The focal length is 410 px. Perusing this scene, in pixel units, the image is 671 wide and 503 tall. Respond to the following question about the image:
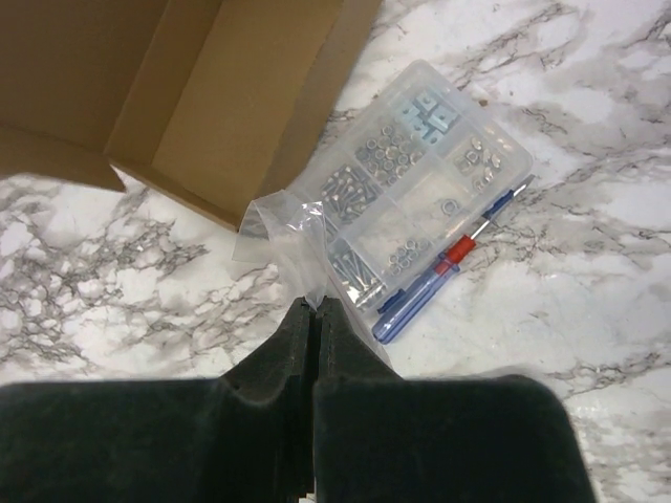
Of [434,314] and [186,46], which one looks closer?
[434,314]

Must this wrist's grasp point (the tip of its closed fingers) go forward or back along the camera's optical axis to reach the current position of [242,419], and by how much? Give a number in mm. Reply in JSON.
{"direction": "back", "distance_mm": 105}

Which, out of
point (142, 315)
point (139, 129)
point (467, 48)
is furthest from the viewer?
point (142, 315)

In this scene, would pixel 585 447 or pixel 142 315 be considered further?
pixel 142 315

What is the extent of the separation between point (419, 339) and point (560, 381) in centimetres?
11.8

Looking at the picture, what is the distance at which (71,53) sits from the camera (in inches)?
12.96

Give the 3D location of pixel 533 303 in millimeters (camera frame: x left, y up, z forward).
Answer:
(-165, -41, 346)

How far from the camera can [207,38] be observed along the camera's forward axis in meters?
0.456

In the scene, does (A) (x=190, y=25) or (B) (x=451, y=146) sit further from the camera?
(A) (x=190, y=25)

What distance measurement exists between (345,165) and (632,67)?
257 mm

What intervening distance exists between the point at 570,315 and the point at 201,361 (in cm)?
35.5

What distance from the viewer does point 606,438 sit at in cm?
32.3

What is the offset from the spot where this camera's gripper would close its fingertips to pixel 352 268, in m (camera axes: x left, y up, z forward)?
(-0.019, 0.006, 0.235)

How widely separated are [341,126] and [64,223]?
366 millimetres

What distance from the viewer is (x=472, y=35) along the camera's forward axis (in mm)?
380

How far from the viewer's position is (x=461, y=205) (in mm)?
364

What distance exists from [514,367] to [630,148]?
20.5cm

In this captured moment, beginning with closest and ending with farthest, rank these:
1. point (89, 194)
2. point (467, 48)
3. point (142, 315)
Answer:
point (467, 48), point (142, 315), point (89, 194)

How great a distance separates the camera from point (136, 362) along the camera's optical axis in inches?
17.95

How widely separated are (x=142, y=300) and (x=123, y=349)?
61 mm

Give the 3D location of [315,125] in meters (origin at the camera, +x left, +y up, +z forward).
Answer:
(0.022, 0.122, 0.388)

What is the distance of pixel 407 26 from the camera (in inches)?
15.70

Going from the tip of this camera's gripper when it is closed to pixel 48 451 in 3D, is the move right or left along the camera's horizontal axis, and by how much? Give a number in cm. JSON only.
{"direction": "left", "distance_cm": 1.6}

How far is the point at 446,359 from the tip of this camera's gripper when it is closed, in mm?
247

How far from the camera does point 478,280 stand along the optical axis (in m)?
0.360

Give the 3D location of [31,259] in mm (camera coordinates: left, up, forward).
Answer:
(389, -6, 514)

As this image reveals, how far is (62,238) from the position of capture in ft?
1.650
